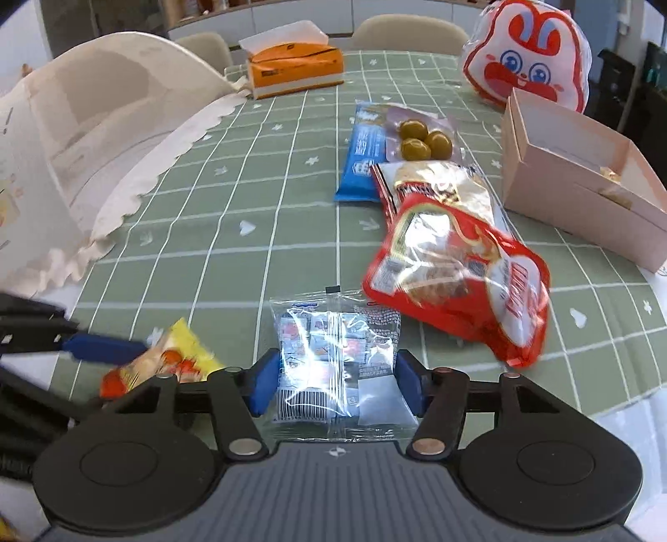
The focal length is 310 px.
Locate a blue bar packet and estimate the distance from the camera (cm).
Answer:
[365, 154], 25.9 cm

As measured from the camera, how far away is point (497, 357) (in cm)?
16.6

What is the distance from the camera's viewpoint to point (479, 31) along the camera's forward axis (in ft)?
1.11

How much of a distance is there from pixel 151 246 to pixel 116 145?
13.76 inches

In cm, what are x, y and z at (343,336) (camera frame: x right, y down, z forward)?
(0.3, 2.6, 14.5)

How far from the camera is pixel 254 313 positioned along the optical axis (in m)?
0.19

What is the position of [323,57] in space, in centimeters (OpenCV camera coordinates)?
(-2.3, -36.9, 41.8)

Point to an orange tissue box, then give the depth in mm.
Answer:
(296, 67), 411 mm

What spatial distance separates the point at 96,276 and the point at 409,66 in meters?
0.62

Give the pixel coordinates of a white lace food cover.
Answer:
(104,138)

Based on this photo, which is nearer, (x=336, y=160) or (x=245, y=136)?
(x=336, y=160)

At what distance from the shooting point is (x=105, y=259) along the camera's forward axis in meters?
0.23

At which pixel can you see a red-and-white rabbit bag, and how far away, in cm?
[525, 58], 30.6 cm

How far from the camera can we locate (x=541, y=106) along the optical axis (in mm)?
292

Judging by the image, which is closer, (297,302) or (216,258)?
(297,302)

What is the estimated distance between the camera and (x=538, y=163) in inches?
7.85

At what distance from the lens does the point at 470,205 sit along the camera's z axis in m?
0.21

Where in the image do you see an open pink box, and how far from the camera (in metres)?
[575, 184], 0.191 metres

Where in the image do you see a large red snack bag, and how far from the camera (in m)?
(459, 275), 0.172 m

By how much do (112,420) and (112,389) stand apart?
116 mm

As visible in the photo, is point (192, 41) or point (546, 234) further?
point (192, 41)

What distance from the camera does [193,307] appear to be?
0.20 meters

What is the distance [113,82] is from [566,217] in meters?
0.69
